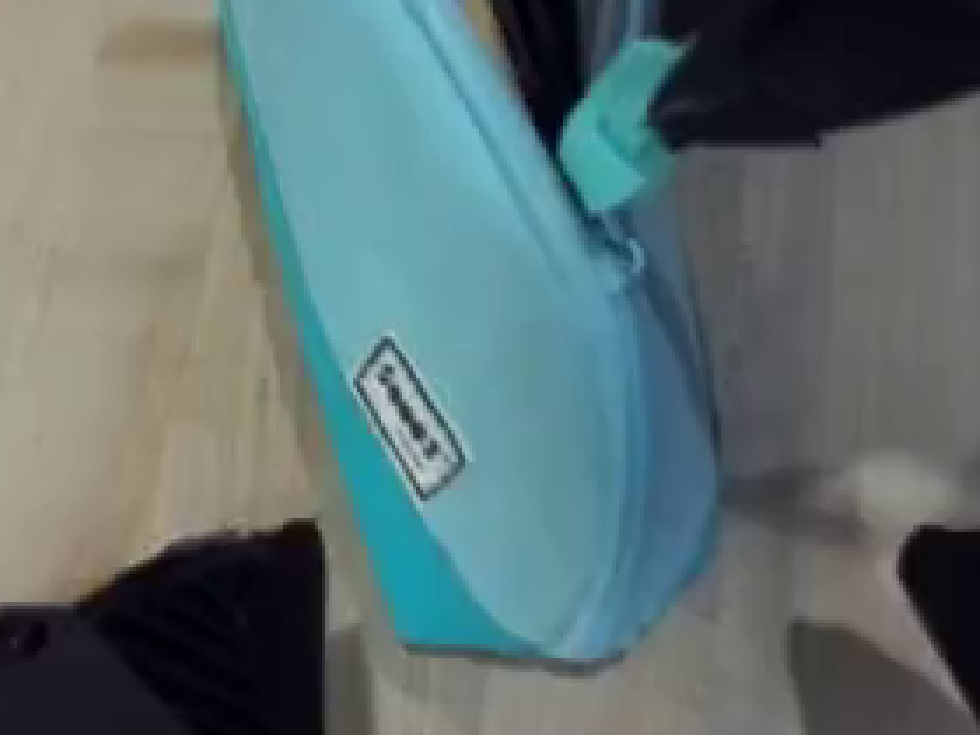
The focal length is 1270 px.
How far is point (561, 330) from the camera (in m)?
0.225
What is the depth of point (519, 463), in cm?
24.4
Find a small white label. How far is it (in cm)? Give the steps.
Position in the image: (390, 390)
Endpoints: (372, 358), (447, 484)
Span in pixels = sqrt((447 - 372)**2 + (484 - 358)**2) = 147 px
True span ~ 3.2 cm
Depth = focal length * true span / span in pixels = 1270 * 3.2 / 147 = 27.6 cm
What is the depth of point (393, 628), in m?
0.300
